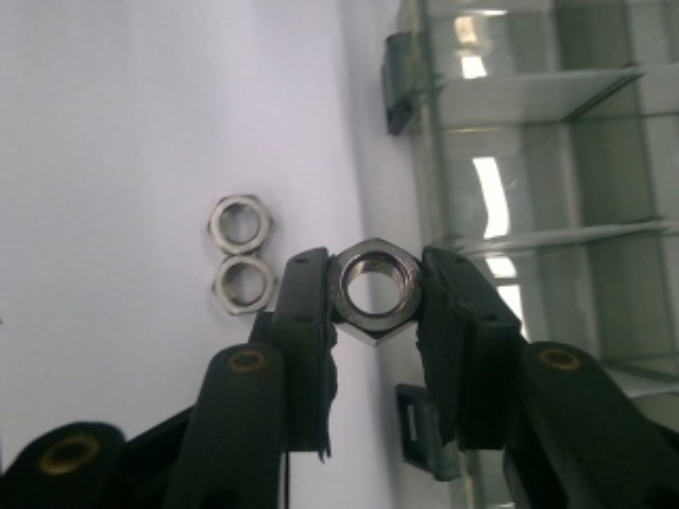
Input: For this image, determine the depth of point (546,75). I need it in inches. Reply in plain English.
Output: Relative to the camera, point (546,75) sits at a depth of 5.5 inches.
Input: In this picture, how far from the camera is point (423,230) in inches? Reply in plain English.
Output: In camera coordinates, point (423,230) has a depth of 7.0 inches.
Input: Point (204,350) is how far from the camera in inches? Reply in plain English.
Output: Measured from the camera, point (204,350) is 6.8 inches away.
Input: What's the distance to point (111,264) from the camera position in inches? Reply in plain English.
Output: The z-distance from the camera to point (111,264) is 6.8 inches.
